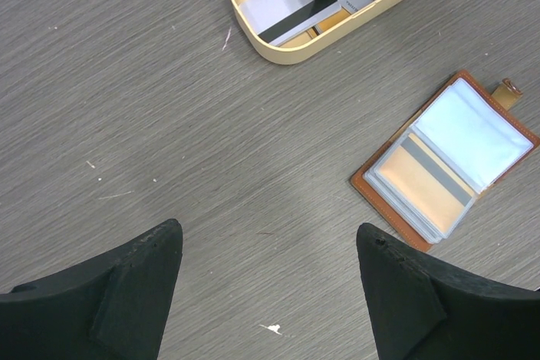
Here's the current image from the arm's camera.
To grasp the card holder near column 507, row 94, the jaws have to slide right.
In the pointing direction, the distance still to close between the jaws and the card holder near column 507, row 94 is 19.0cm.
